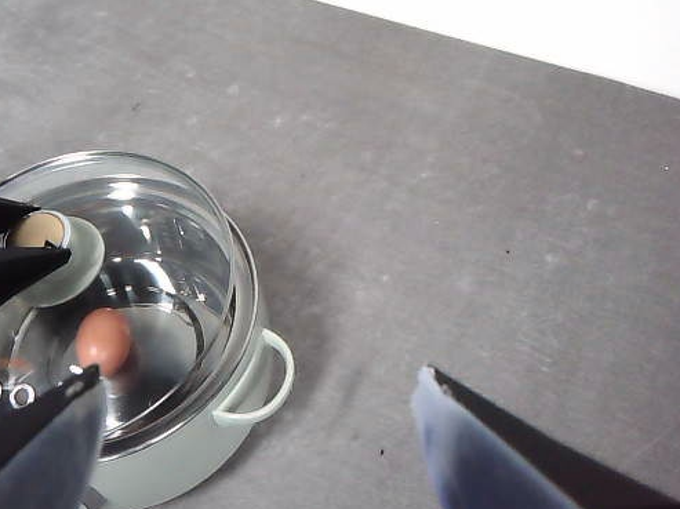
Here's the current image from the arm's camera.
The left-right offset of the egg seen at (102, 342) with respect to the end effector is 122 millimetres to the left.
Along where the gripper points, the separation between its tips and the egg seen at (102, 342) is 310 millimetres.
